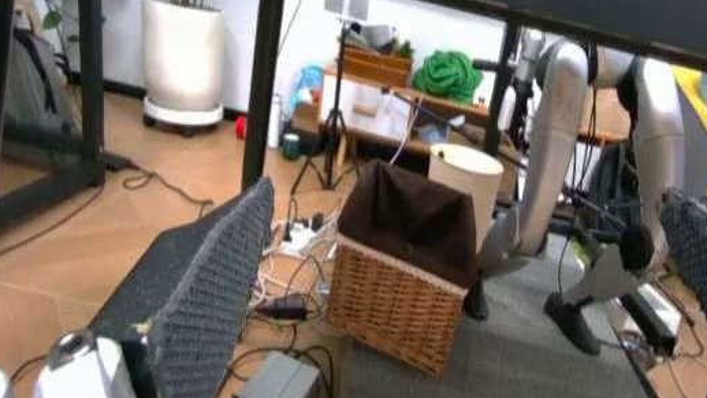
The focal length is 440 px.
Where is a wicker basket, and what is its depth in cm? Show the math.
Location: (389, 304)
Opposite edges: (334, 278), (453, 334)
Size in the image = √((453 − 334)² + (334 − 278)²) = 132 px
Real size ≈ 28.6 cm
Depth = focal length × real size ÷ size in the image = 440 × 28.6 ÷ 132 = 95.3 cm
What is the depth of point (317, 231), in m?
1.669
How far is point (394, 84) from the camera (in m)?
2.293
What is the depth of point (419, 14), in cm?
252.2
